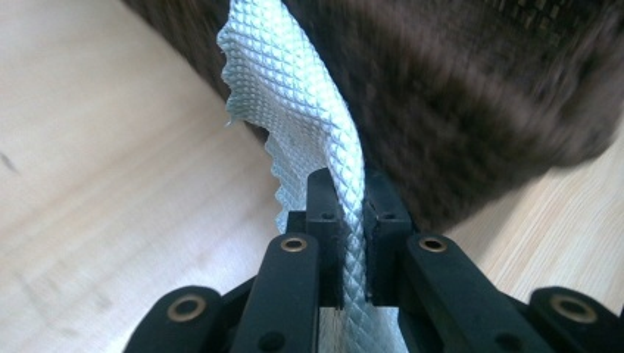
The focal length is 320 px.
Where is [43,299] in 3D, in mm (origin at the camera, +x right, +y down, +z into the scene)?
(-125, 57, 148)

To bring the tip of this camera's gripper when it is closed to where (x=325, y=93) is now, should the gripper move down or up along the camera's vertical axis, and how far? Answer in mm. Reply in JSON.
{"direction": "up", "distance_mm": 32}

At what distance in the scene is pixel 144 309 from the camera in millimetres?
151

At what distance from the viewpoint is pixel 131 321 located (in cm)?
14.8

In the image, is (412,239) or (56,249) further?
(56,249)

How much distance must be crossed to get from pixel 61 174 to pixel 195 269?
0.094 metres

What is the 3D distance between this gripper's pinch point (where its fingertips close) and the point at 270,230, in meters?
0.074

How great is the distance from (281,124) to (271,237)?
71 millimetres

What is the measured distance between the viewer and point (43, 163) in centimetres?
17.7

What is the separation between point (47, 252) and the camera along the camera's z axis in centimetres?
15.7

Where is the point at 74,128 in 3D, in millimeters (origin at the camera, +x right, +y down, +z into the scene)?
(-142, -29, 189)

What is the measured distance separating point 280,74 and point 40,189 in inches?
6.31

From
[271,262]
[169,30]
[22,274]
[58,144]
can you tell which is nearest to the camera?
[271,262]

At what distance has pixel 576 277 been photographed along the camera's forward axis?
0.608 ft

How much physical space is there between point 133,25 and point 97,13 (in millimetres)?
28

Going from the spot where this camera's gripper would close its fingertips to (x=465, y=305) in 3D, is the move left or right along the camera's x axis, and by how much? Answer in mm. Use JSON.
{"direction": "right", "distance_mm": 17}

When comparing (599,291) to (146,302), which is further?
(599,291)

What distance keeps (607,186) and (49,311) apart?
0.337 metres

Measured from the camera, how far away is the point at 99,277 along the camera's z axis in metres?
0.155

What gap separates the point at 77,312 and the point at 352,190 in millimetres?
146

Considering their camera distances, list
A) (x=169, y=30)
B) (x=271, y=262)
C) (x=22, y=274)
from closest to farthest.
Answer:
(x=271, y=262), (x=22, y=274), (x=169, y=30)

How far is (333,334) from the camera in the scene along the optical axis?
0.291 ft

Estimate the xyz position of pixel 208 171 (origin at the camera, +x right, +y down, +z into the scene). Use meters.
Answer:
(-0.061, -0.003, 0.188)

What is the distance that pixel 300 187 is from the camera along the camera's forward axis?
6.13 inches

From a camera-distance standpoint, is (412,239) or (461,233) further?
(461,233)

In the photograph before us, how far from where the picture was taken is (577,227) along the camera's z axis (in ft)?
0.658

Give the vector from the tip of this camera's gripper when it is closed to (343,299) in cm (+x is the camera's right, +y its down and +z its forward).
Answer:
(-0.1, 2.5, -2.9)
